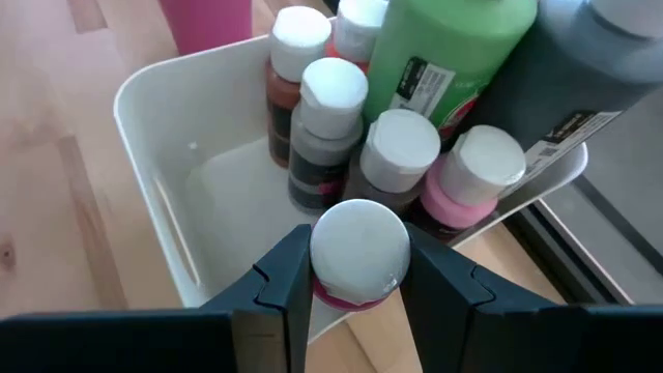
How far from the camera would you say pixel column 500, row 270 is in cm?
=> 21.6 centimetres.
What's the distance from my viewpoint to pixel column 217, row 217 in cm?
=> 20.7 centimetres.
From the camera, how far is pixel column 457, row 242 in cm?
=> 15.9 centimetres.
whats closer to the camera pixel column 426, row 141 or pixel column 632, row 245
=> Pixel column 426, row 141.
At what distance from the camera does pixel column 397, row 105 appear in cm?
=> 13.8 centimetres.
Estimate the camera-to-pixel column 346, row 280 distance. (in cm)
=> 8.5 centimetres.
